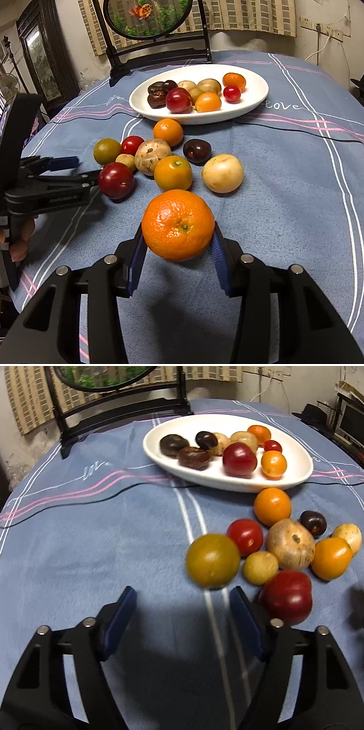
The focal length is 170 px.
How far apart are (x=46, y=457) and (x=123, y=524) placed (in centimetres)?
41.1

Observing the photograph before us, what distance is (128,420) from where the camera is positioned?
0.375 metres

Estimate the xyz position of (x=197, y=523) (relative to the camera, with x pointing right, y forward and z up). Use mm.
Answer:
(14, 157, 23)

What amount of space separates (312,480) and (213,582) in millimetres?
233

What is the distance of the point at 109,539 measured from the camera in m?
0.156

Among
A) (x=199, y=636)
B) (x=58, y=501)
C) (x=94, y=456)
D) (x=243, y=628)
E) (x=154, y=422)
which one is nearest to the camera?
(x=243, y=628)

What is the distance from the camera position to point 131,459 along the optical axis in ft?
0.792

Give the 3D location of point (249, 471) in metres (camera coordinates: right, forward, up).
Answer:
(0.078, 0.172, 0.088)

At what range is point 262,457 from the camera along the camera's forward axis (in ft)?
0.583

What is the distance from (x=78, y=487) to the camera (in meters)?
0.213

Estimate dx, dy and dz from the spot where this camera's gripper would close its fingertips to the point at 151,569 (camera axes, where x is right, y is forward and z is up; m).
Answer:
(-0.025, 0.006, 0.014)

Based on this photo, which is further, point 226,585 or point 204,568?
point 226,585

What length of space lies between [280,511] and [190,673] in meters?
0.147

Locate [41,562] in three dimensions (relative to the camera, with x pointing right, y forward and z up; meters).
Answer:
(-0.159, 0.147, -0.018)

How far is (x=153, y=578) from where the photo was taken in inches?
5.26

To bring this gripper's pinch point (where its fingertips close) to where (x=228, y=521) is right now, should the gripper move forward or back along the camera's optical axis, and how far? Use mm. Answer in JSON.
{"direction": "forward", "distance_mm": 25}

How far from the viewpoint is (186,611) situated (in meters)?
0.119

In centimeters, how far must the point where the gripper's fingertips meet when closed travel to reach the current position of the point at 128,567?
4.8

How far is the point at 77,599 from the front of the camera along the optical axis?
125 millimetres

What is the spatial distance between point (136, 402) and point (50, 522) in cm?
102.0

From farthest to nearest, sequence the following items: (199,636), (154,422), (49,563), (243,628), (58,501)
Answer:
(154,422), (58,501), (49,563), (199,636), (243,628)

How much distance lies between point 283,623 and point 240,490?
5.11 inches

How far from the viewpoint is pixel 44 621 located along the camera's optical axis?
0.369 ft

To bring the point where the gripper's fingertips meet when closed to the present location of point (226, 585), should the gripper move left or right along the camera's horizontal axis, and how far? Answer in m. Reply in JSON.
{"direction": "right", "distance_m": 0.033}

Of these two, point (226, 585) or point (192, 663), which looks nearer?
point (192, 663)
